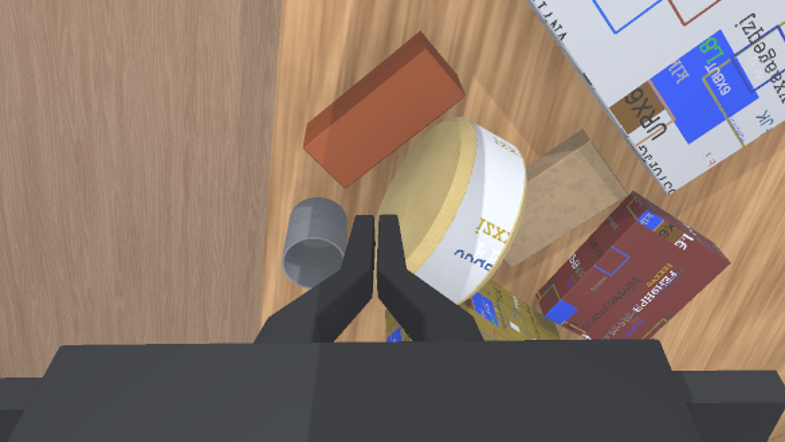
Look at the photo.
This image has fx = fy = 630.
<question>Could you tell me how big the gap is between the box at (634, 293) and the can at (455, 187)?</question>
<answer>81 mm</answer>
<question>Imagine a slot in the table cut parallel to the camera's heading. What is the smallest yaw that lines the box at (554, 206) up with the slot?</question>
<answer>56°</answer>
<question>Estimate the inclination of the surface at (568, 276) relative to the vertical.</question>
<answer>0°</answer>
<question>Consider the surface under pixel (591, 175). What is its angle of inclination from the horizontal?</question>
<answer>0°</answer>
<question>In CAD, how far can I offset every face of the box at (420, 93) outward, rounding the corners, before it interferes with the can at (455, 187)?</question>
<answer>5 mm</answer>
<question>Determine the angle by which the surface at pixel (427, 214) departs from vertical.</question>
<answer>0°</answer>
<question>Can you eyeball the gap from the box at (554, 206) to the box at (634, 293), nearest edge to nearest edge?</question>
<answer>10 mm</answer>
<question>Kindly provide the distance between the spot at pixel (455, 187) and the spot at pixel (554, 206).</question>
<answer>97 mm</answer>
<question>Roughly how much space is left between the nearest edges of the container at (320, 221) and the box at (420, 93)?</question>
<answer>24 mm</answer>
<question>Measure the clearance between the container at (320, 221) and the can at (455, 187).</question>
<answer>12 mm</answer>
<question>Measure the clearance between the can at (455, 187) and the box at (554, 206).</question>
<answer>10 mm</answer>
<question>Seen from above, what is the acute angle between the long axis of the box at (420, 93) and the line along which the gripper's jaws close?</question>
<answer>39°</answer>
